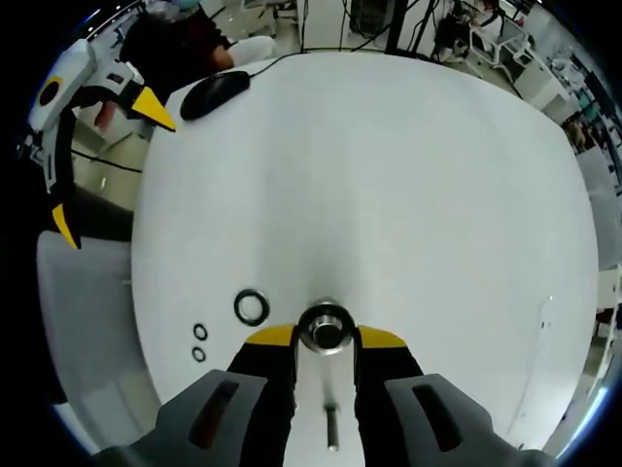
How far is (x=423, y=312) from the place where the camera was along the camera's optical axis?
16.8 centimetres

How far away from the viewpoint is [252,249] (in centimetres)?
18.3

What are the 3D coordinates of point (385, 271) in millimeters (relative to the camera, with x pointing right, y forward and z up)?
(60, 176, -30)

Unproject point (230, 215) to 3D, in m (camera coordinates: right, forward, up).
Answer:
(-0.086, 0.189, 0.022)

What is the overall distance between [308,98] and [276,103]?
4.0cm

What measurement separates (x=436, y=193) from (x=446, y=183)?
2.1cm

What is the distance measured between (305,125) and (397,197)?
12.6 cm

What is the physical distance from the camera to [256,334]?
0.087 meters

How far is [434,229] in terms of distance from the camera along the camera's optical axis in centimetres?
18.1

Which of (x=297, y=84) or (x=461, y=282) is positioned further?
(x=297, y=84)

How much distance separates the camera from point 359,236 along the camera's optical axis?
0.182m

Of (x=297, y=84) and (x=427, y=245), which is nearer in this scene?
(x=427, y=245)

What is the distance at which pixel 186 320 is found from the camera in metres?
0.172

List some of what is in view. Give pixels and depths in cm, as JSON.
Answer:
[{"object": "large washer", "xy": [240, 309], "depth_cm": 17.4}, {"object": "black mouse", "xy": [216, 91], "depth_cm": 19.5}]

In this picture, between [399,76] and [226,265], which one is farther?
[399,76]

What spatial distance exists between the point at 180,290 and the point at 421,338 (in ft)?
0.815

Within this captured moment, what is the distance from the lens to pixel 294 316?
0.563 ft

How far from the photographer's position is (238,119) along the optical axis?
210 millimetres
